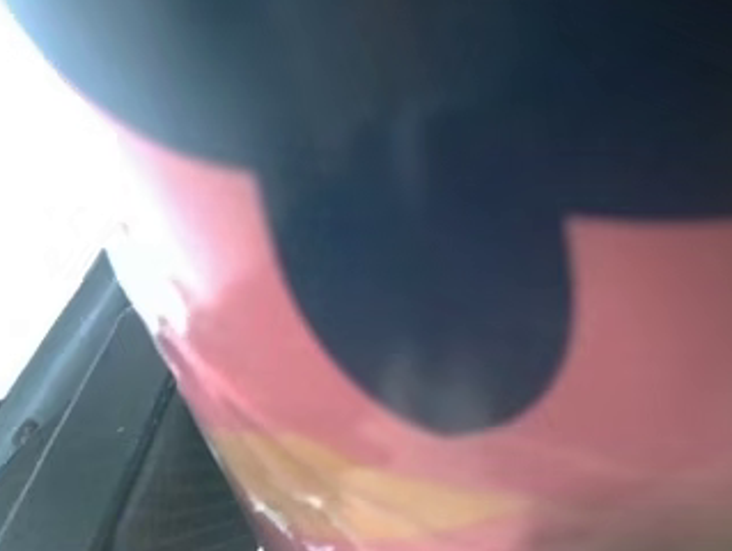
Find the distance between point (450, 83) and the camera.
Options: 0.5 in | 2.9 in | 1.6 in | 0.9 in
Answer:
1.6 in
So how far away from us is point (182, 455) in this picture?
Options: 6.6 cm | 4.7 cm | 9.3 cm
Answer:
6.6 cm
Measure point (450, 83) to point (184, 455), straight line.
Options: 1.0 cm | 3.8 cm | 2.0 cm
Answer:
3.8 cm
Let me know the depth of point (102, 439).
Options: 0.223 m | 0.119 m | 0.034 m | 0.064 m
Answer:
0.064 m
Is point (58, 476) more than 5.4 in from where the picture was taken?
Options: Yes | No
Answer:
No
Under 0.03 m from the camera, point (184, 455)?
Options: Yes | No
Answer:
No
